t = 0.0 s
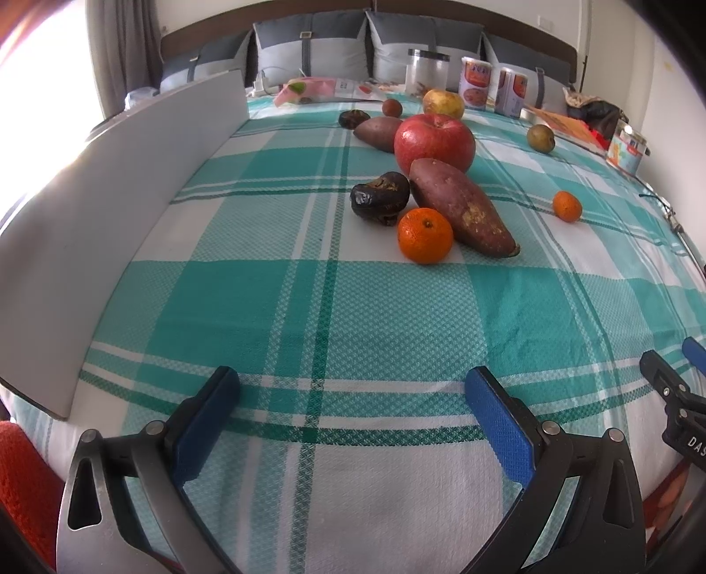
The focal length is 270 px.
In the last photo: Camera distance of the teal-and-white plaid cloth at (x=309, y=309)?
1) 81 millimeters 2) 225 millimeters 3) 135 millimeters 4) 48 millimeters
3
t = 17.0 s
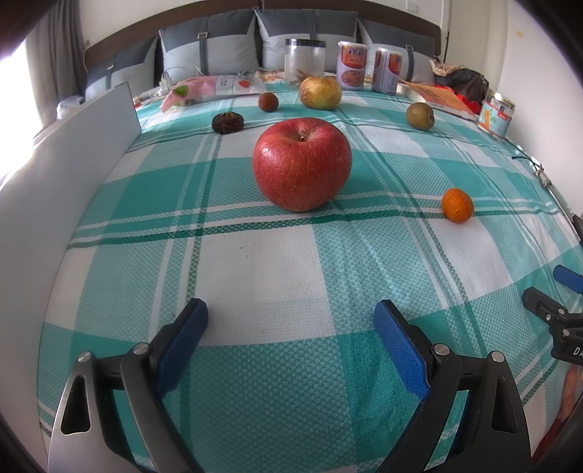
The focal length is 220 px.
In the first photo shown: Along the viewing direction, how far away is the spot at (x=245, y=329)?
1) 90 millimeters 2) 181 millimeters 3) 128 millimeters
3
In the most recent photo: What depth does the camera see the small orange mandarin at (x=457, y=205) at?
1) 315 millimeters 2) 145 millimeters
2
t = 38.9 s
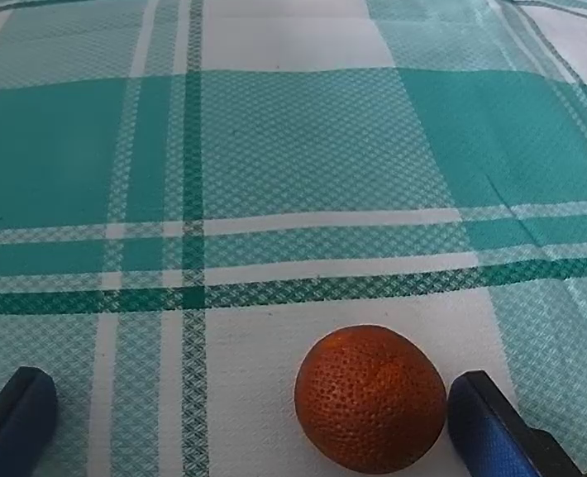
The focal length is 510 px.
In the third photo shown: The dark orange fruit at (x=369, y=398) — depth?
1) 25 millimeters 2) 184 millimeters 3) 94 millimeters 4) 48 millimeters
3
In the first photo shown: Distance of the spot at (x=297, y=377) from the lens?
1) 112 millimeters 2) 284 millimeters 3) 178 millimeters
1
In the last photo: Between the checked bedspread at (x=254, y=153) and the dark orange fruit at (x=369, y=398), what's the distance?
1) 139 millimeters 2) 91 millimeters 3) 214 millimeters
2
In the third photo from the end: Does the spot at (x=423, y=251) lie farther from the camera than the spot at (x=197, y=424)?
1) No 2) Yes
2
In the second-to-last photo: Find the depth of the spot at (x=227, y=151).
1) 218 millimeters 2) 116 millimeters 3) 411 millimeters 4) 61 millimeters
1
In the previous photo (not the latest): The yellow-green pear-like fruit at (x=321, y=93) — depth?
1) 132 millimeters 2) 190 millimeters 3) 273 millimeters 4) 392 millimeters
3
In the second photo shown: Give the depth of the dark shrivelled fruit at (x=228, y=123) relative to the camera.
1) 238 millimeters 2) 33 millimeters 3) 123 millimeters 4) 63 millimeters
1
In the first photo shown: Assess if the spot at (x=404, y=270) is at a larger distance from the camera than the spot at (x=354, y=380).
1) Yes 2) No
1
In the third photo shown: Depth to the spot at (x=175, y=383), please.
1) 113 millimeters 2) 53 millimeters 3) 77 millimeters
1
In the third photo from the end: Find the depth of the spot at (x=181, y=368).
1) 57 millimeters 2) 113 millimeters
2
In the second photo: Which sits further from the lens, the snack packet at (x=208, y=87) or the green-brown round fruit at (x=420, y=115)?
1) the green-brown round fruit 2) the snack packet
2
